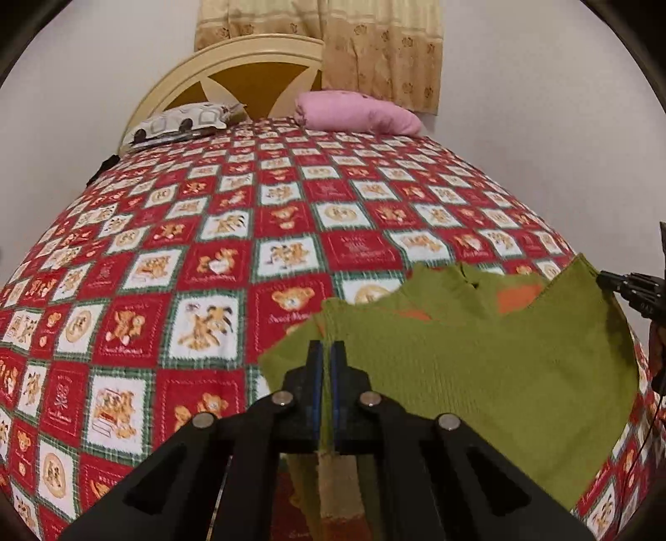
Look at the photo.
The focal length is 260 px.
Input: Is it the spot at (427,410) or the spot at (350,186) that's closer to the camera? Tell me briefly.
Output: The spot at (427,410), I think.
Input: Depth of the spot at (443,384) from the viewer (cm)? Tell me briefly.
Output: The camera is 13.8 cm from the spot at (443,384).
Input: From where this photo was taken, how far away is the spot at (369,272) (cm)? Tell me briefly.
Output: Somewhere near 29.1 cm.
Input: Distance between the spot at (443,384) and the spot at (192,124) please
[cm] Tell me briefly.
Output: 124.2 cm or so.
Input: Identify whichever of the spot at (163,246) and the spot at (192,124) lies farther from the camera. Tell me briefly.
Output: It's the spot at (192,124).
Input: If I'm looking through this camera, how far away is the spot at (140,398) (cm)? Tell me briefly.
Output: Approximately 16.8 cm.
